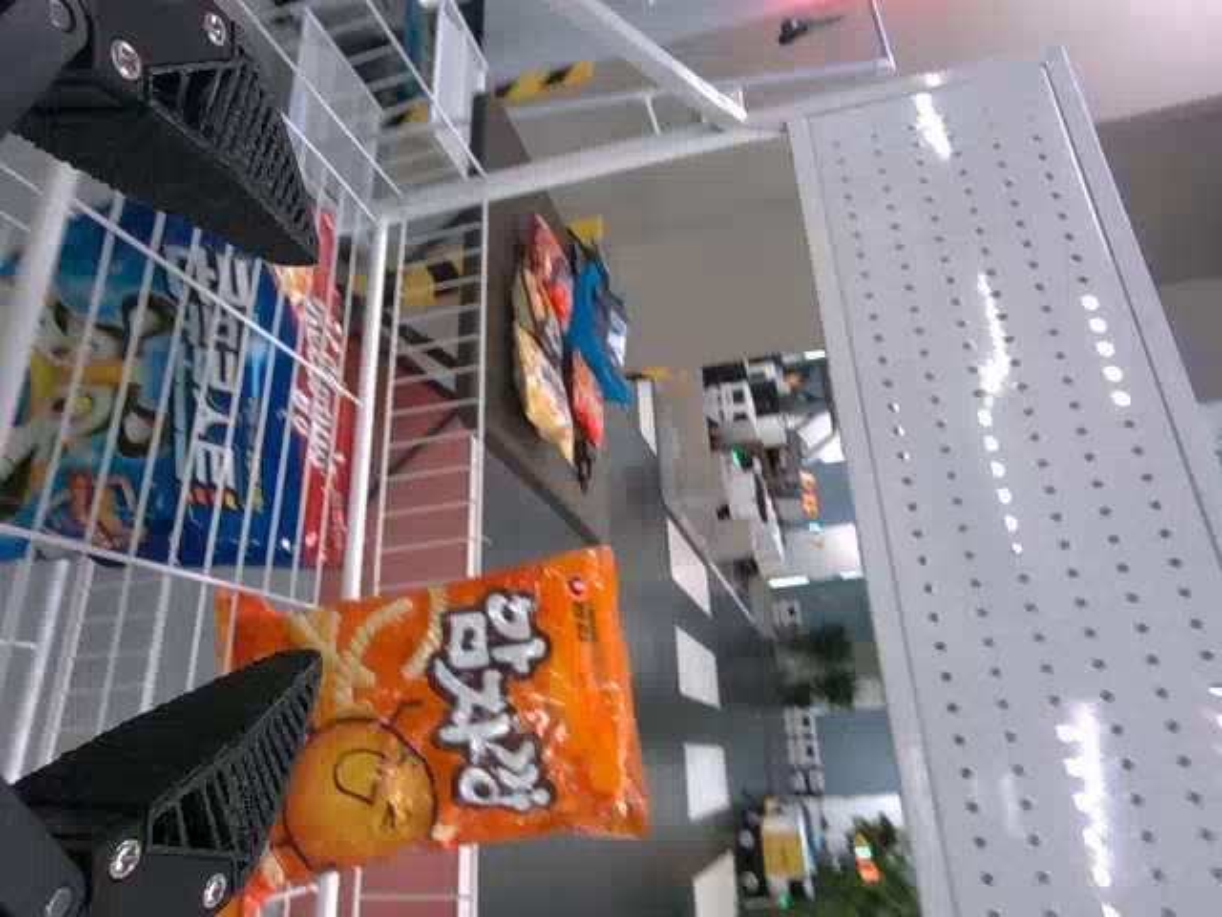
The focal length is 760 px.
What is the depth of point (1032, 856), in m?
0.36
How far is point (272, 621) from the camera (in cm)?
41.5
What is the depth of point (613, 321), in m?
1.90
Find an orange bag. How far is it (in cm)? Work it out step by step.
Pixel: (478, 721)
Edge pixels: (413, 593), (444, 845)
Apparent span = √((444 - 413)² + (845 - 593)²) = 254 px
True span ≈ 13.4 cm
Distance from the camera = focal length × true span / apparent span = 760 × 13.4 / 254 = 40.1 cm
